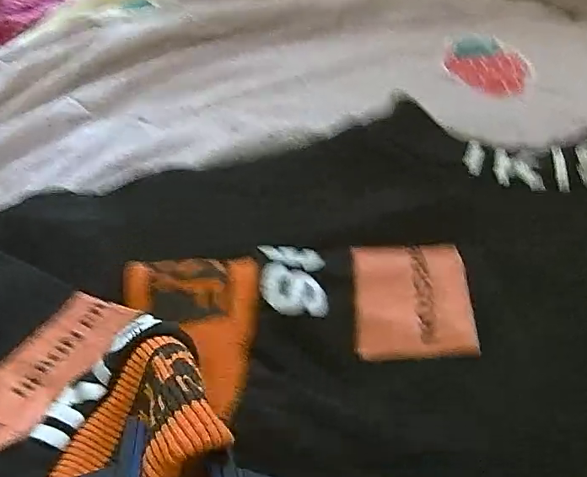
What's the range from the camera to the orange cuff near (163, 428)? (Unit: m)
0.105 meters.

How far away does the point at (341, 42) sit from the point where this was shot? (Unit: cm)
34.3 centimeters.

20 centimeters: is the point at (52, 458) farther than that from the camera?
Nope.

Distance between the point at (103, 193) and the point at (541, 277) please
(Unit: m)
0.201 meters.

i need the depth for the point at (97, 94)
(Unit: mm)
337 millimeters.

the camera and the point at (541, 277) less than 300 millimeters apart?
Yep.

